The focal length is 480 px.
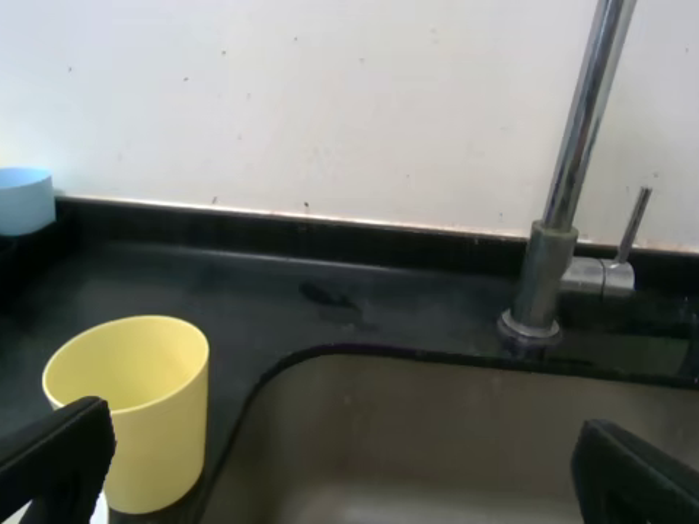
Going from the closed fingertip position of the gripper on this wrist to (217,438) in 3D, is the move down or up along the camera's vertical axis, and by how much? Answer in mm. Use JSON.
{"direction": "down", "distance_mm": 77}

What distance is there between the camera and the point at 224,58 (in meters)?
0.458

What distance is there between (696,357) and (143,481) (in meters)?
0.432

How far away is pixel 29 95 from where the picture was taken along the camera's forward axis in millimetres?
491

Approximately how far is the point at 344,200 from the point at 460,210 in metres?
0.122

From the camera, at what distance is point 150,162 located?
50.8 centimetres

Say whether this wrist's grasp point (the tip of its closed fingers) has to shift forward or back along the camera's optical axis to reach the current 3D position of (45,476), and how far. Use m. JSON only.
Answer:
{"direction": "back", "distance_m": 0.023}

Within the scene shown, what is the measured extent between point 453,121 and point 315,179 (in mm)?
150

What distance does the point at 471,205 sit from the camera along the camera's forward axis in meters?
0.495

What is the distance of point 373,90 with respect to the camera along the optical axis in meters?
0.458

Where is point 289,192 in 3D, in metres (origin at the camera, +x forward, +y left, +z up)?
(0.509, 0.064, 0.074)

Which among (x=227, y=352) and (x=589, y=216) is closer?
(x=227, y=352)

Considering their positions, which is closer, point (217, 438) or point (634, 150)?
point (217, 438)

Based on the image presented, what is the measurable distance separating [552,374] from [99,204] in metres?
0.482

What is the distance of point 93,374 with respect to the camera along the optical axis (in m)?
0.262

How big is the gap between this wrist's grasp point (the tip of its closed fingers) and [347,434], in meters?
0.304

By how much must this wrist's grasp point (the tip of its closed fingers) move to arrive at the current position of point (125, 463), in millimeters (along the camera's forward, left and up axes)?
(130, 107, -62)

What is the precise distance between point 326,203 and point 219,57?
176mm

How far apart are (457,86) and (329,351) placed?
0.892 ft

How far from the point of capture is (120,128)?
49.6cm

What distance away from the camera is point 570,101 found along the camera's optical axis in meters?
0.445

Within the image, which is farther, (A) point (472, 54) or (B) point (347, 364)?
(A) point (472, 54)

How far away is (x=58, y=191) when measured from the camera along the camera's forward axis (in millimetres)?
532

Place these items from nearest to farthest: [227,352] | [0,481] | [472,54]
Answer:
[0,481]
[227,352]
[472,54]

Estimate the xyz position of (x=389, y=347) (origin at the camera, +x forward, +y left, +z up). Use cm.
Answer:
(39.7, -3.3, -7.1)

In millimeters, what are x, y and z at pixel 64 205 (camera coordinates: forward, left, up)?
(516, 312, 61)

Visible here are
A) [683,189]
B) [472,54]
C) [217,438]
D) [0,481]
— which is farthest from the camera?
[683,189]
